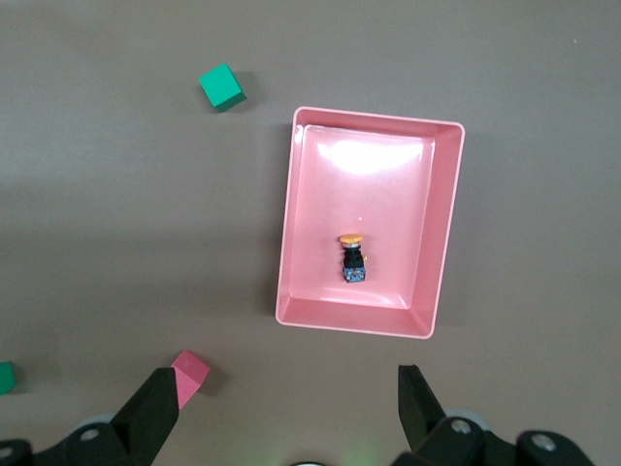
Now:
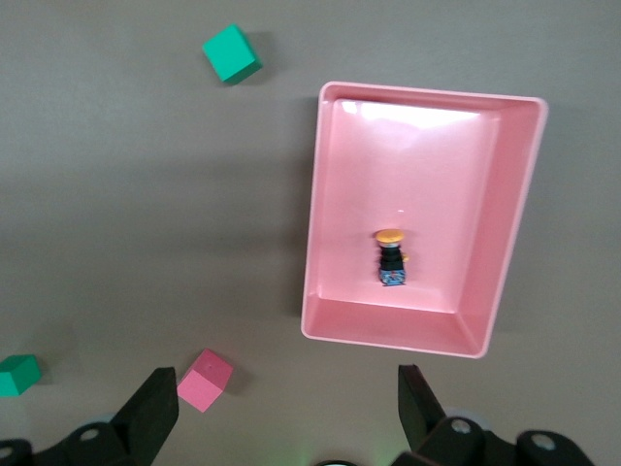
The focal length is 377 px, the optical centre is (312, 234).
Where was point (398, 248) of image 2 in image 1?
[358, 248]
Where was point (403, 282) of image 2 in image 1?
[363, 278]
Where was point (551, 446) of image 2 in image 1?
on the gripper
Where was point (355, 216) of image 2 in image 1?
[322, 222]
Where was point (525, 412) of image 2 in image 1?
[474, 401]
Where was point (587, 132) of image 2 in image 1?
[502, 155]
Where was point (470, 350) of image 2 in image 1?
[420, 332]
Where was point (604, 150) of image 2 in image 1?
[516, 170]
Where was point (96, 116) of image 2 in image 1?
[99, 135]
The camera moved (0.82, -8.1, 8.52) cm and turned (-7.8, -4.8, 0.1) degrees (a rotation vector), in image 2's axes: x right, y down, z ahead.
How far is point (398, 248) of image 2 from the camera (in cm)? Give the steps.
In image 1: (358, 248)
Lens distortion: small
Without the rotation = (358, 248) rotated by (7.8, 4.8, -0.1) degrees = (391, 196)
Disparity in y = 196 - 248 = -52 px
Pixels from centre = 196 - 234 = -38 px
Depth = (focal length * move down - pixels from centre * move ahead) / disparity = (377 * (-8.1) - (-38) * 8.52) / (-52) = (-3053.7 - (-323.76)) / (-52) = -2729.94 / (-52) = 52.5 cm
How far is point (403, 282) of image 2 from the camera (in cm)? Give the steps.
In image 1: (363, 278)
Lens distortion: small
Without the rotation = (363, 278) rotated by (7.8, 4.8, -0.1) degrees = (395, 227)
Disparity in y = 227 - 282 = -55 px
Pixels from centre = 227 - 234 = -7 px
Depth = (focal length * move down - pixels from centre * move ahead) / disparity = (377 * (-8.1) - (-7) * 8.52) / (-55) = (-3053.7 - (-59.64)) / (-55) = -2994.06 / (-55) = 54.4 cm
